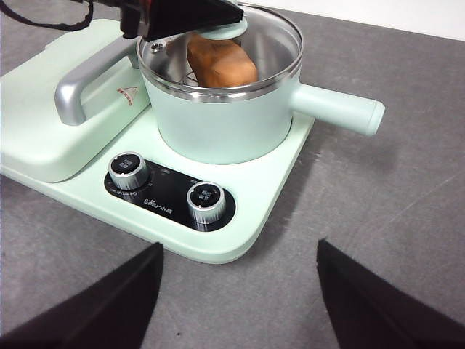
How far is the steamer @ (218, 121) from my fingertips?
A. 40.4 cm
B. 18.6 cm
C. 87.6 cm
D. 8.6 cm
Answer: B. 18.6 cm
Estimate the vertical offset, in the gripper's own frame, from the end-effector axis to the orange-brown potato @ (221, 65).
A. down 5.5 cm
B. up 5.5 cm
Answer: B. up 5.5 cm
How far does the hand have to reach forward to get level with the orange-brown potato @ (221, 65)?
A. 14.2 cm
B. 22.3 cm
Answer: B. 22.3 cm
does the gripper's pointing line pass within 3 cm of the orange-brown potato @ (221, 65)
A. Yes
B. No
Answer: B. No
